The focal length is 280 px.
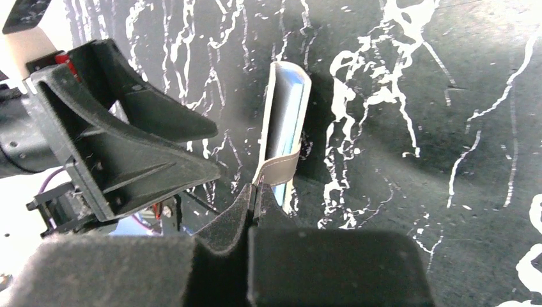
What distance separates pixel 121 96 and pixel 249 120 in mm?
117

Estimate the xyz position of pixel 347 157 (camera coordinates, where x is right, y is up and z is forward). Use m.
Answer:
(0.061, -0.001, 0.221)

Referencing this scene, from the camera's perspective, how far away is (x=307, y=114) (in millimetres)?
234

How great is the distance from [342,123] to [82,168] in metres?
0.181

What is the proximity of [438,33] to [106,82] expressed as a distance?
0.807 feet

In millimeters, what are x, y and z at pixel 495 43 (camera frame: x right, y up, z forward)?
(120, 60, 147)

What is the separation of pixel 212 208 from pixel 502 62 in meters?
0.329

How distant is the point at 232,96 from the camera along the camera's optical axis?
0.933ft

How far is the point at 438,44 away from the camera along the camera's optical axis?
162 millimetres

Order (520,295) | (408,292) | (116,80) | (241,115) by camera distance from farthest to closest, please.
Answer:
(241,115)
(116,80)
(520,295)
(408,292)

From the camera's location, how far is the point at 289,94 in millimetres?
211

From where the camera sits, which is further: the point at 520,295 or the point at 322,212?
the point at 322,212

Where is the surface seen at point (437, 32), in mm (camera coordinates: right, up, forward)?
(97, 73, 161)

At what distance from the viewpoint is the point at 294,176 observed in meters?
0.261

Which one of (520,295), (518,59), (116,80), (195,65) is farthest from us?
(195,65)

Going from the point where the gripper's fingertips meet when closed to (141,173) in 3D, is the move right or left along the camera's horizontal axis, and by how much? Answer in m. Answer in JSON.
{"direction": "left", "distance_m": 0.080}

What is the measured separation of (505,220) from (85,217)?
452 millimetres

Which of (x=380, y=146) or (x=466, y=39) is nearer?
(x=466, y=39)

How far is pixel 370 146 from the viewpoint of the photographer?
0.206 meters

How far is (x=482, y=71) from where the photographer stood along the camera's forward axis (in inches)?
6.02

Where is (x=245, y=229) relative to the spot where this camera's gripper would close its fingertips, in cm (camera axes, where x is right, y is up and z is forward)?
(0.0, -0.4, -6.7)

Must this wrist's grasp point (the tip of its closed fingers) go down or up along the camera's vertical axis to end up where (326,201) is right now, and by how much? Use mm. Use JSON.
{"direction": "down", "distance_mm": 23}

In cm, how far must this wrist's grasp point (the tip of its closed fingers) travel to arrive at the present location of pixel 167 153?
7.6

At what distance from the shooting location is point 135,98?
242mm

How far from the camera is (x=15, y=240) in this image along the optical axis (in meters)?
0.340

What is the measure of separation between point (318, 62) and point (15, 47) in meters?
0.196

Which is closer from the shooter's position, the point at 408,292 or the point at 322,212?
the point at 408,292
